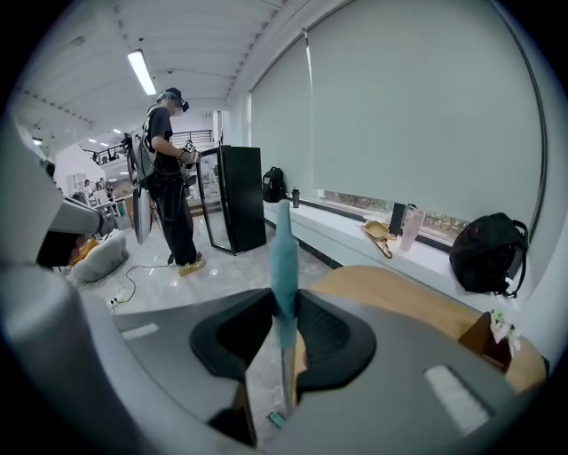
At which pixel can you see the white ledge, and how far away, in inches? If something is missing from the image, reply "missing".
(x=345, y=232), 36.0 inches
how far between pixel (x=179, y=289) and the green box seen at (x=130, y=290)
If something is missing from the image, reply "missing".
missing
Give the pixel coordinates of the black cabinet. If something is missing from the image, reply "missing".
(x=238, y=195)
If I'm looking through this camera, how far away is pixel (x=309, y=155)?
50.7 inches.
